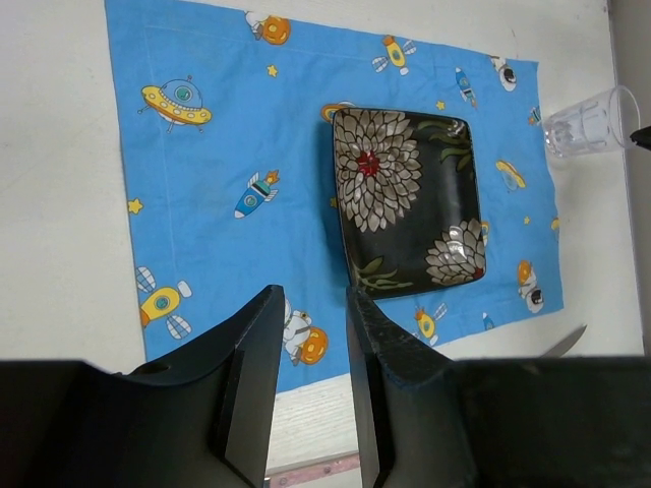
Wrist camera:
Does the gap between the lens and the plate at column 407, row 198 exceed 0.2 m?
yes
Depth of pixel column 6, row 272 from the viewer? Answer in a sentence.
I'd estimate 0.279 m.
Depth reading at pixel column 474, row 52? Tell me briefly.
Estimated at 0.515 m.
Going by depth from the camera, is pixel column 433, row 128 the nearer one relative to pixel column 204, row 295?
no
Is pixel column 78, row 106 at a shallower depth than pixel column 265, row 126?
yes
